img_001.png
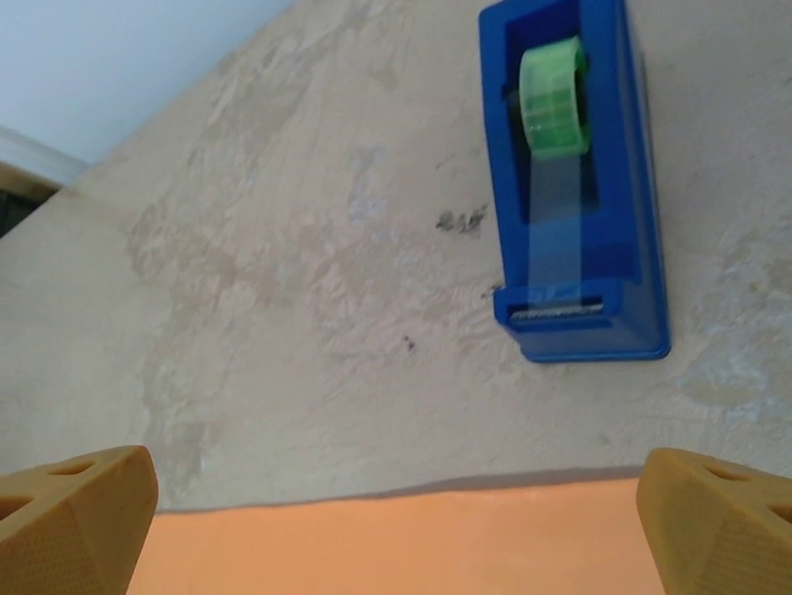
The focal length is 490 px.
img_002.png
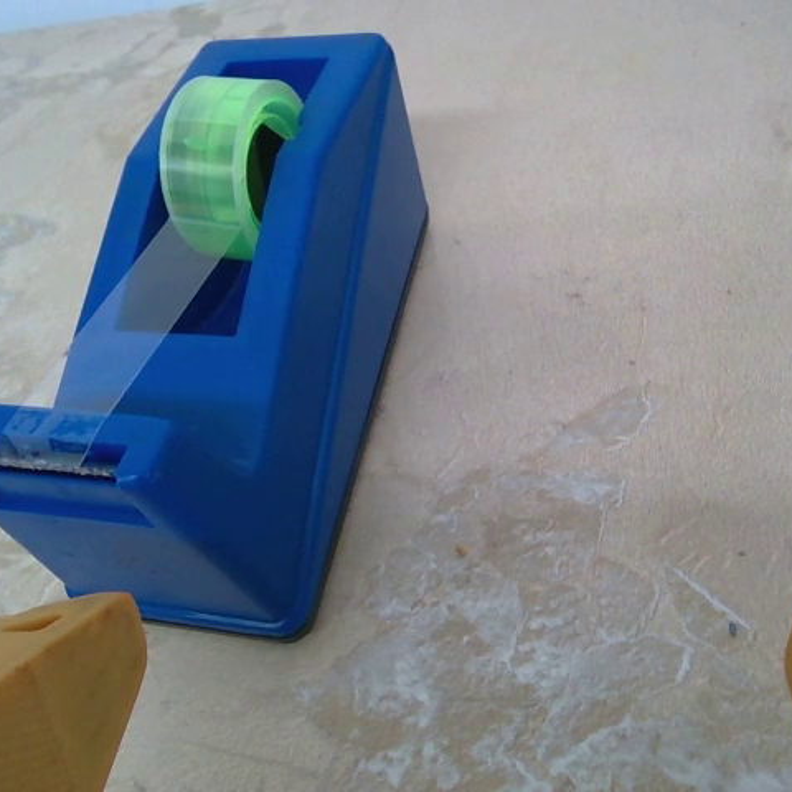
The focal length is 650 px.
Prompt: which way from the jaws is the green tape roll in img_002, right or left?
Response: Left.

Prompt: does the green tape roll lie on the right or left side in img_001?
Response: Right.

